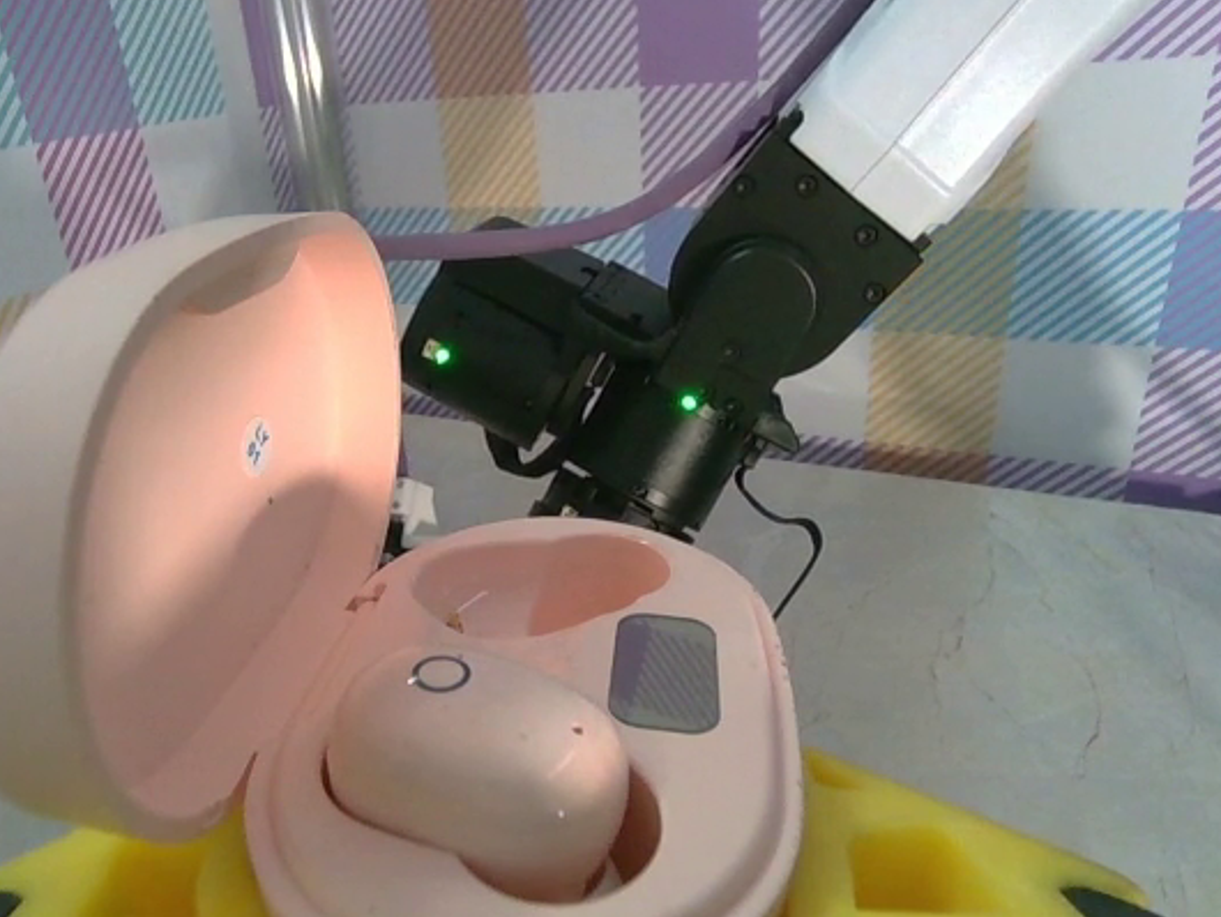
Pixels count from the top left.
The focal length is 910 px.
[request] Taking the lid as the starting point, is the pink earbud up or down in the frame?
[reply] down
[request] The pink earbud is where the pink oval plastic charging case located at (164, 595) has to end up. Which way does it move, left or right?
[reply] right
[request] Does the pink earbud measure less than 30mm in width?
[reply] yes
[request] Find the lid in the image. Is the pink earbud to the right or left of it?
[reply] right
